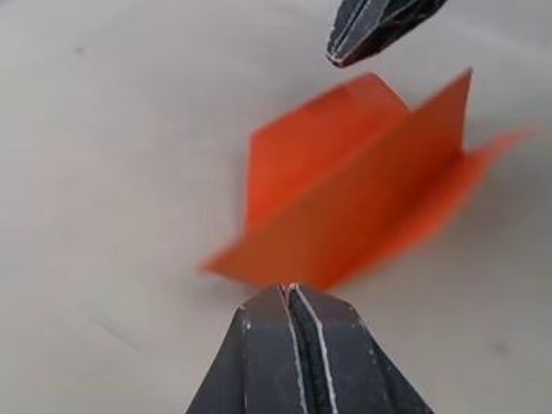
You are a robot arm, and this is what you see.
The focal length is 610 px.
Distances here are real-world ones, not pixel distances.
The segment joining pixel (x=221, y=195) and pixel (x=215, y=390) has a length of 16.6 centimeters.
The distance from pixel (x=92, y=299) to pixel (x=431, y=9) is 14.8 centimeters.
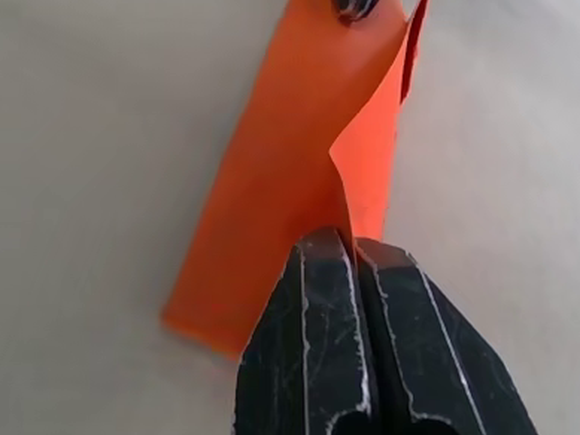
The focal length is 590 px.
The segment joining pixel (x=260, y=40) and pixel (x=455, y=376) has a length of 9.7 centimeters.
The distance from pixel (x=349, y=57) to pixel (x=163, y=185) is 6.6 centimeters.
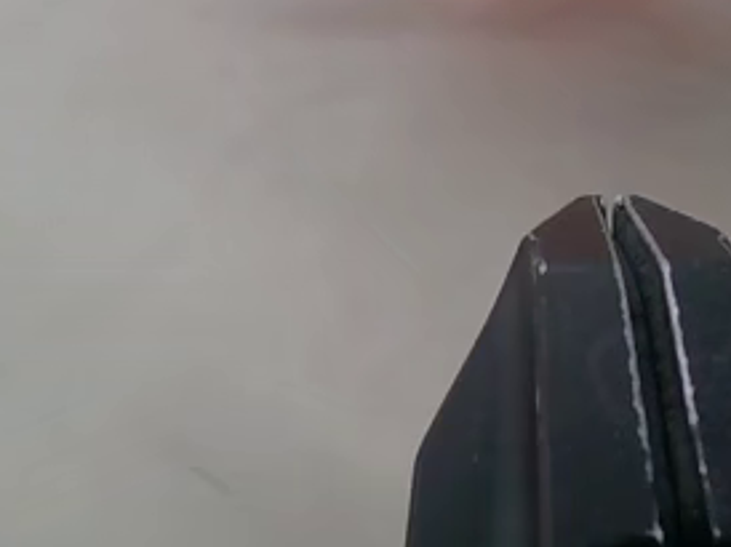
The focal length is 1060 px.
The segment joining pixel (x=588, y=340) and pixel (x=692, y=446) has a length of 1.0 centimeters.
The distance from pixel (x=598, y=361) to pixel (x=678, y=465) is 0.9 centimeters.
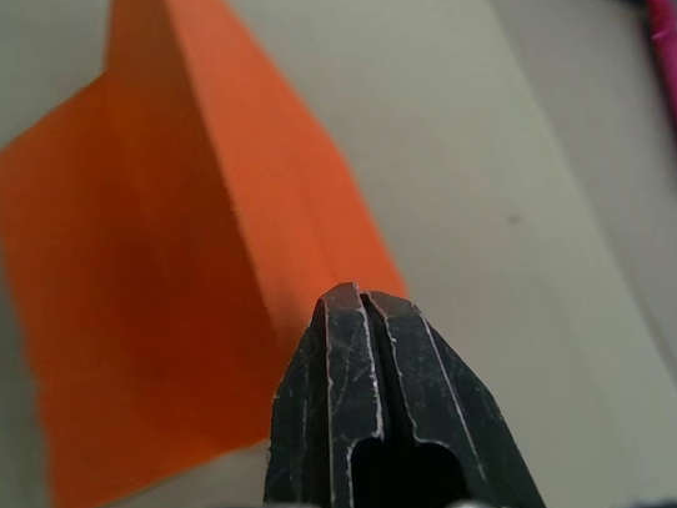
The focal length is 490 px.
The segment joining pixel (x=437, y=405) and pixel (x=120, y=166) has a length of 9.2 centimeters.
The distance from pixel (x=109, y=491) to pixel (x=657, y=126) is 43.1 centimeters.
